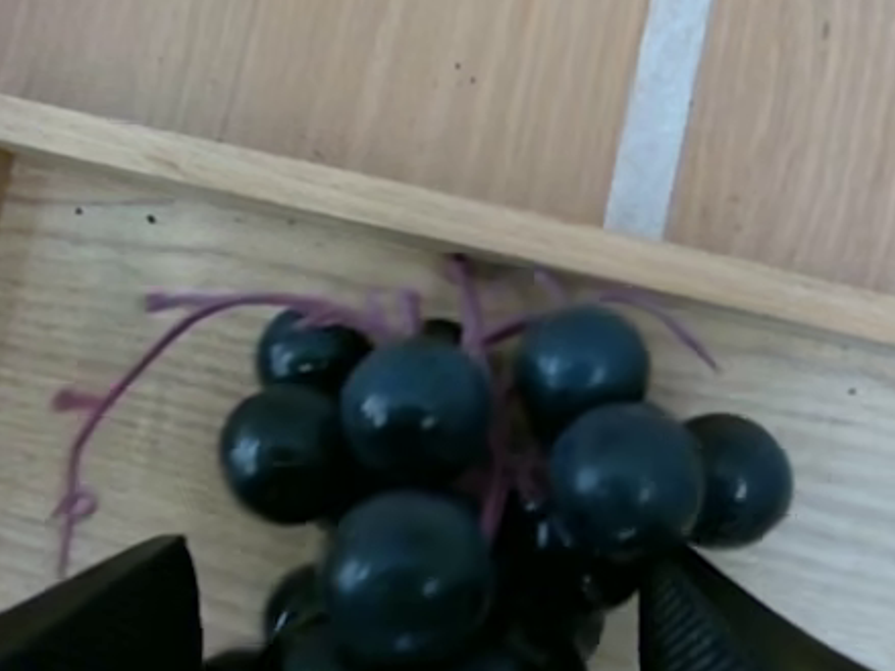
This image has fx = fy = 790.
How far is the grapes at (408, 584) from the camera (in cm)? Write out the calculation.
Actual size ≈ 1.9 cm
Edges: (398, 493), (417, 663)
Apparent size = √((417 - 398)² + (663 - 493)²) = 171 px
Distance = focal length × actual size / apparent size = 790 × 1.9 / 171 = 8.8 cm
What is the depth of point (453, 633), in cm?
8.9
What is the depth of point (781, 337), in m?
0.146
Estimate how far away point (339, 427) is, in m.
0.106
